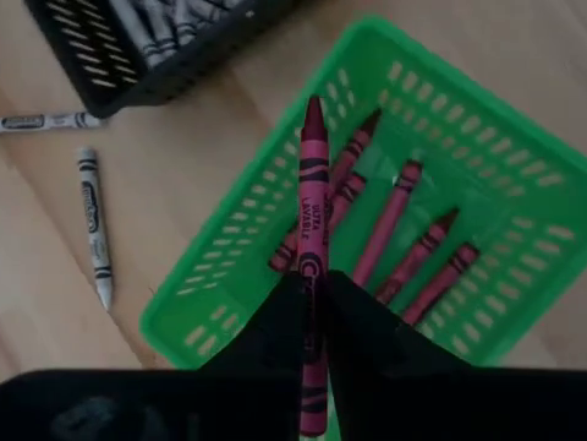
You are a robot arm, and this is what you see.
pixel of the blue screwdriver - Not in the image
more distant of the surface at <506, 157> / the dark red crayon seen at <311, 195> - The surface at <506, 157>
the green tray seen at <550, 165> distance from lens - 5.6 inches
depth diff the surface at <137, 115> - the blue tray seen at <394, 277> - No blue tray in view
